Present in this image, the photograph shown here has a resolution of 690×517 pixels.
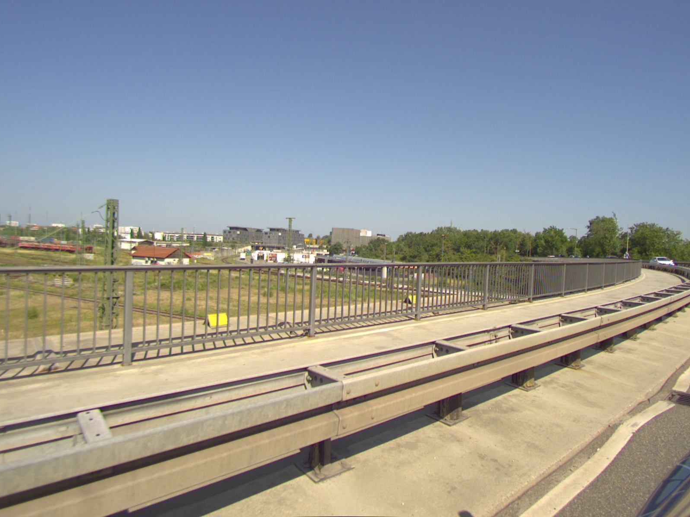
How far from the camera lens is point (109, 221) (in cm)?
1975

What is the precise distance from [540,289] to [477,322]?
4.44m

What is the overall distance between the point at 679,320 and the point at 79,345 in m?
41.4

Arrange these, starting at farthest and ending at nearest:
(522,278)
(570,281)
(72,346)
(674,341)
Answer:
(72,346) → (570,281) → (522,278) → (674,341)

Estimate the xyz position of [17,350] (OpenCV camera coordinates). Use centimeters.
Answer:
(-2635, 714, 3471)

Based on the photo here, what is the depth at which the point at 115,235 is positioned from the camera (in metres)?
20.0

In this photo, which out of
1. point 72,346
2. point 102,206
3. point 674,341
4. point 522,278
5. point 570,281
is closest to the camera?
point 674,341

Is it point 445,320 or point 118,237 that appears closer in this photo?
point 445,320

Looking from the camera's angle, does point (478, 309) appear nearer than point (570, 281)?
Yes

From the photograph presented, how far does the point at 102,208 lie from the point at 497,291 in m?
17.9

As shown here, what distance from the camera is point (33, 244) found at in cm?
1710

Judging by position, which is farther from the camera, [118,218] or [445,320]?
[118,218]

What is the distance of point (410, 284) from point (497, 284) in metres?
3.06

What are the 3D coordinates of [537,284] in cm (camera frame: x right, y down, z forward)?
(495, 63, 1093)

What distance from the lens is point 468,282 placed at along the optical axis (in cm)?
854

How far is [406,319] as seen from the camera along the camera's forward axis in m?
7.55

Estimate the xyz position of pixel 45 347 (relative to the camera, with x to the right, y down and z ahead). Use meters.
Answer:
(-24.87, 7.14, 35.85)

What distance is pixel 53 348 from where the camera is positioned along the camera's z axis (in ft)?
119

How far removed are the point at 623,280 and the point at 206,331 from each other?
1481 inches

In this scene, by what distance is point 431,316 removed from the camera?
25.9 ft

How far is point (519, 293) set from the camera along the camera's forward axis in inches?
403

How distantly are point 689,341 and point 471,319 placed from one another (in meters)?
3.53

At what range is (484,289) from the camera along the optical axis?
29.4ft
